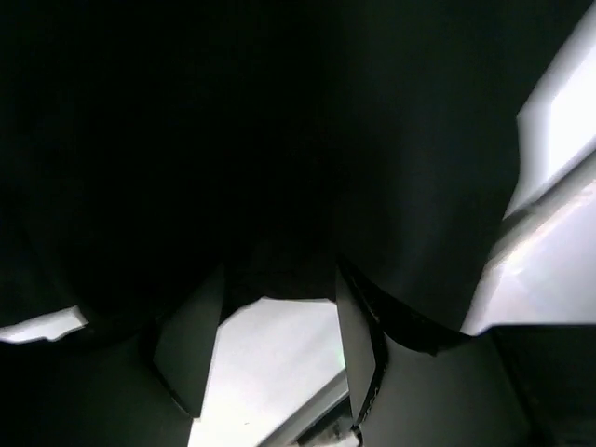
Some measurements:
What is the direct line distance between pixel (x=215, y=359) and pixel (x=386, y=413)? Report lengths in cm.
14.5 cm.

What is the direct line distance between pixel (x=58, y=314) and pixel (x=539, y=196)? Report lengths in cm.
25.2 cm.

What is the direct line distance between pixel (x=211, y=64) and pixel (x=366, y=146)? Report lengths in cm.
6.5 cm.

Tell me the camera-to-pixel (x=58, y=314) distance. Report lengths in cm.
13.2 cm.

